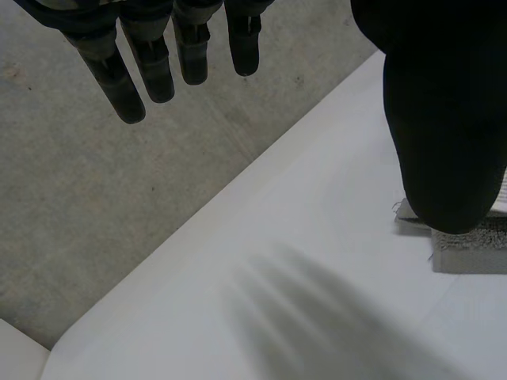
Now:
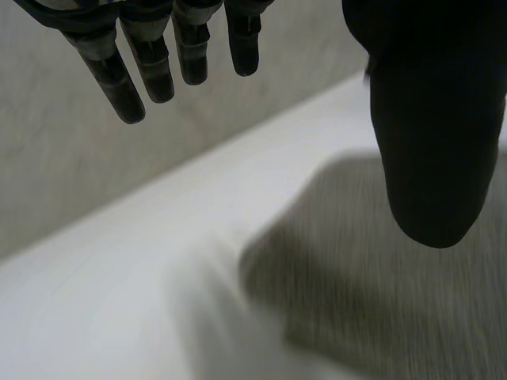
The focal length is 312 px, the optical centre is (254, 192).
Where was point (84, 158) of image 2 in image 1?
[156, 181]
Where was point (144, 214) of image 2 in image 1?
[228, 216]
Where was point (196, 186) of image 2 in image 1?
[269, 179]
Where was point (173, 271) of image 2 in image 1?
[288, 249]
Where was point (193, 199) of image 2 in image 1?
[272, 190]
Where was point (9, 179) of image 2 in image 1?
[99, 214]
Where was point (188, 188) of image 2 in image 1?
[261, 183]
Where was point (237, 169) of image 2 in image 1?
[303, 153]
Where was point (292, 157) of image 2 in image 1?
[358, 127]
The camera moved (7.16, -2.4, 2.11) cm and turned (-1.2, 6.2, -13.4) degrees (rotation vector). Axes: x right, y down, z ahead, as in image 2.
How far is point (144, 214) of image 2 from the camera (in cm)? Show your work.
In image 1: (228, 216)
Lens distortion: small
Corrected for the turn = (228, 216) rotated by (1.2, -6.2, 13.4) degrees = (190, 199)
Disparity in x = 190 - 144 = 46 px
Pixels from centre = 190 - 254 = -64 px
Depth = (focal length × move right - pixels from centre × move ahead) / disparity = (312 × 7.16 - (-64) × 2.11) / 46 = (2233.92 - (-135.04)) / 46 = 2368.96 / 46 = 51.5 cm
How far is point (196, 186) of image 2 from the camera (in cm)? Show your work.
In image 1: (269, 179)
Lens distortion: small
Corrected for the turn = (269, 179) rotated by (1.2, -6.2, 13.4) degrees = (239, 172)
Disparity in x = 239 - 196 = 43 px
Pixels from centre = 239 - 254 = -15 px
Depth = (focal length × move right - pixels from centre × move ahead) / disparity = (312 × 7.16 - (-15) × 2.11) / 43 = (2233.92 - (-31.65)) / 43 = 2265.57 / 43 = 52.7 cm
